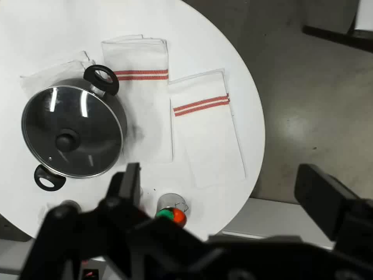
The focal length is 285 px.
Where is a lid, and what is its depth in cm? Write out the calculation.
Position in the image: (85, 120)
Opposite edges: (37, 93), (107, 171)
Apparent span = √((107 − 37)² + (171 − 93)²) = 105 px
Real span ≈ 24.1 cm
Depth = focal length × real span ÷ apparent span = 285 × 24.1 ÷ 105 = 65.4 cm
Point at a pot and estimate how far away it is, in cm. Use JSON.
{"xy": [118, 111], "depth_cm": 68.6}
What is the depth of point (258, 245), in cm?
9.5
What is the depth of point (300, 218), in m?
1.635
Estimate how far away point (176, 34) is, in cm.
66.0
